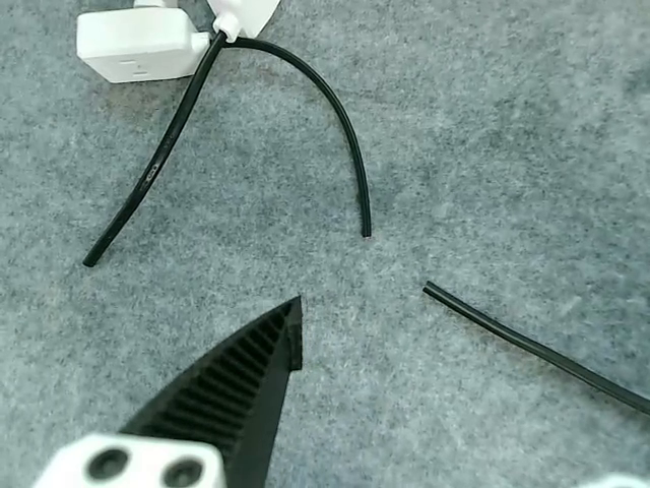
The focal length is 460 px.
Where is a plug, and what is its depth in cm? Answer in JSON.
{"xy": [147, 43], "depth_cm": 19.3}
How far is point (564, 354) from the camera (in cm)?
17.9
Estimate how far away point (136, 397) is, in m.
0.21
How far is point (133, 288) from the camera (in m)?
0.21
